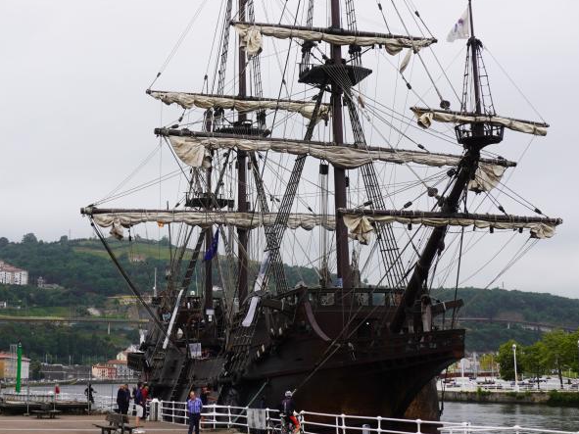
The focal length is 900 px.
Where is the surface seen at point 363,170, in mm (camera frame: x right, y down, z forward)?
(3153, -1950, 37889)

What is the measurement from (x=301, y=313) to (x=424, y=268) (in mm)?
4590

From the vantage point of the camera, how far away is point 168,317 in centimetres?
5097

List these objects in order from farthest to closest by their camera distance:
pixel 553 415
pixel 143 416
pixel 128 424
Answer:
1. pixel 553 415
2. pixel 143 416
3. pixel 128 424

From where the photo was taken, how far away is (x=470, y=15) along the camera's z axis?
2945 cm

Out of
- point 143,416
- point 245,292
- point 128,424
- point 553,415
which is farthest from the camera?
point 553,415

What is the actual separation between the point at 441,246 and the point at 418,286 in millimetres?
1812

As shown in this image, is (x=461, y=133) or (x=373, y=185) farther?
(x=373, y=185)

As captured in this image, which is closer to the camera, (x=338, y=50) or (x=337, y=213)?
(x=337, y=213)

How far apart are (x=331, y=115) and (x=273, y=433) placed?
19.0 metres

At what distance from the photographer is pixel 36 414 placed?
35.0m

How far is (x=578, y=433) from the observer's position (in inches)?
545

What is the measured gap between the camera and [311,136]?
1510 inches

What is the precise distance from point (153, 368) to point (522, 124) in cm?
2698

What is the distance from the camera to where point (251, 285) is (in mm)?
48730

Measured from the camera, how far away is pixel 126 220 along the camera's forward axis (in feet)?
147

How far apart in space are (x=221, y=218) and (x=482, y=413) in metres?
36.4

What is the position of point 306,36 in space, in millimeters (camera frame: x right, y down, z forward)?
(702, -7591, 37712)

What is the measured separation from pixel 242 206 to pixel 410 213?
20.0 m

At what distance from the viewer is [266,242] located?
3837cm

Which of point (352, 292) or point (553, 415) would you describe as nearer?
point (352, 292)

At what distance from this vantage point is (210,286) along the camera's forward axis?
49988 mm

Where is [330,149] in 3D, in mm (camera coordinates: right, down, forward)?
(1673, -2747, 36383)
